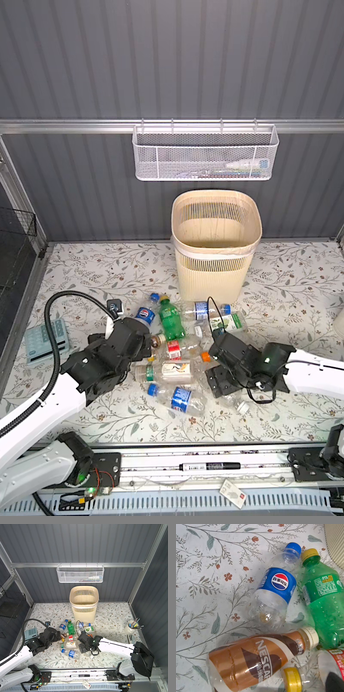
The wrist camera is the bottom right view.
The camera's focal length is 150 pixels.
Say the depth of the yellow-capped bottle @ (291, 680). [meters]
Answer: about 0.195 meters
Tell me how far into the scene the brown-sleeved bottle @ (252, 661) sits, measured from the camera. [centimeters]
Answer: about 18.9 centimeters
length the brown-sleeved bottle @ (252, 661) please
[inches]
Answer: about 6.4 inches
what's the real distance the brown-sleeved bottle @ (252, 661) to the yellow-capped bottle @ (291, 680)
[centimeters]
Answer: about 5.6 centimeters
